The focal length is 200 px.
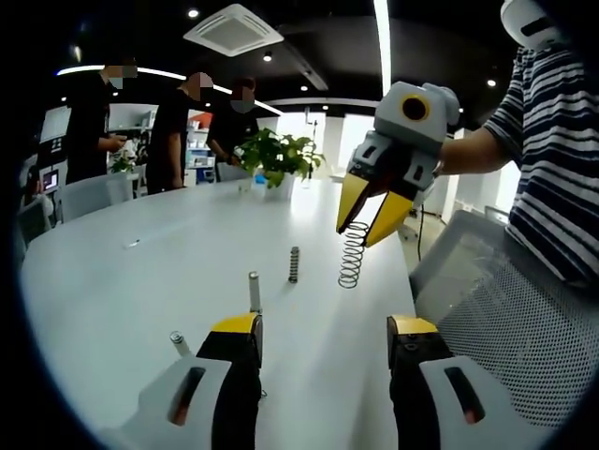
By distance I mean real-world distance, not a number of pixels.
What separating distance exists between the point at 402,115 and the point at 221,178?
149.2 cm

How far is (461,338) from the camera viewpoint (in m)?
0.17

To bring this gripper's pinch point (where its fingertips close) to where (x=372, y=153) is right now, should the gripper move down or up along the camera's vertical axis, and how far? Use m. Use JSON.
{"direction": "up", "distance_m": 0.132}

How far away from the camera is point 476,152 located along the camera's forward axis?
0.24 metres

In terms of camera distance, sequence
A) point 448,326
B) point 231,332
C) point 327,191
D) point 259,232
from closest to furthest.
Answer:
point 231,332 < point 448,326 < point 259,232 < point 327,191

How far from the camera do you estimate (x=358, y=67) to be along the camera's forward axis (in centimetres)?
253.9

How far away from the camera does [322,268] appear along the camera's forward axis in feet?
1.18

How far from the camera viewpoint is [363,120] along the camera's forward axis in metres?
4.17

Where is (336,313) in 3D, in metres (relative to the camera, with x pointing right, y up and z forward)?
(0.028, -0.110, 0.247)

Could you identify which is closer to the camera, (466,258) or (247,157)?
(466,258)

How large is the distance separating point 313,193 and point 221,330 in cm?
112.1

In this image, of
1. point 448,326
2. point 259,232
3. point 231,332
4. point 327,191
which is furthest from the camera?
point 327,191

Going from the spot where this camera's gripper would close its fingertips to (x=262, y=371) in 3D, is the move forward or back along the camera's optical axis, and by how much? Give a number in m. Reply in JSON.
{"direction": "forward", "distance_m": 0.035}

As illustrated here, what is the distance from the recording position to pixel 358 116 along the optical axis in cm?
419.9

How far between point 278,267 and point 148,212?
23.43 inches

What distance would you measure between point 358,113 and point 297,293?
5.01 m

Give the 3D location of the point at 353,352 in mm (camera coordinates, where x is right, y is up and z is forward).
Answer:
(42, -133, 187)

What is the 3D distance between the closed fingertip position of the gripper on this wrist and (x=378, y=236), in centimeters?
7.0

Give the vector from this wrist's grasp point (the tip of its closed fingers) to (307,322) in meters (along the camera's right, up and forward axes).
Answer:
(-0.013, -0.054, 0.110)

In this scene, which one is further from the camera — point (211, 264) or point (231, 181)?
point (231, 181)

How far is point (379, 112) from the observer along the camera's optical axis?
0.554 ft

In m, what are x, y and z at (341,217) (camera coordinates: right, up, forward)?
(0.018, 0.009, 0.140)

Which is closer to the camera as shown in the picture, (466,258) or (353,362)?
(353,362)

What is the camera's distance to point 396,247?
19.83 inches

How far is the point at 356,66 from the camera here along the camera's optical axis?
253.3 cm

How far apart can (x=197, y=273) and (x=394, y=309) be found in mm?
316

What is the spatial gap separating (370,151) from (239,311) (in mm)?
239
